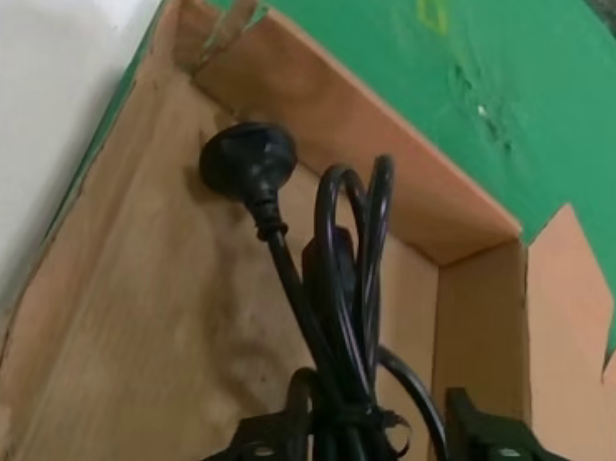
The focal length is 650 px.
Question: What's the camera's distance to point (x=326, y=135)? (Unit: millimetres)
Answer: 285 mm

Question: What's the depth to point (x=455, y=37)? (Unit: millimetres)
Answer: 471 mm

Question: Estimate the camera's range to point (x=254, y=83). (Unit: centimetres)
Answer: 26.5 cm

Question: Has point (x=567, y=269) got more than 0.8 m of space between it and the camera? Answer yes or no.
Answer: no

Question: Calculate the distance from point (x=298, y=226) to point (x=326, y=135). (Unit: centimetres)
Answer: 4.2 cm

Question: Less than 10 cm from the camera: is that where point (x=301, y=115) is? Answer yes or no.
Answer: no

